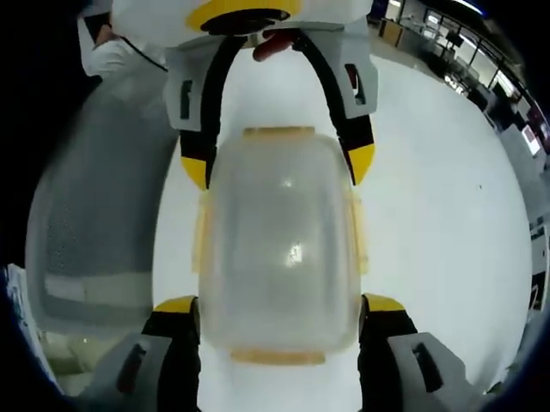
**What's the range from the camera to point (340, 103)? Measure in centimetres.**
8.3 centimetres

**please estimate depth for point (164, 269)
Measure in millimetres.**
179 millimetres

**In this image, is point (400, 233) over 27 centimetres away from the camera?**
no

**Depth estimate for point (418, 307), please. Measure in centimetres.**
14.6 centimetres

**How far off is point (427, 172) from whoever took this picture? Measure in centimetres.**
20.6 centimetres

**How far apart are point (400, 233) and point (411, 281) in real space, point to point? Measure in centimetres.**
6.0 centimetres

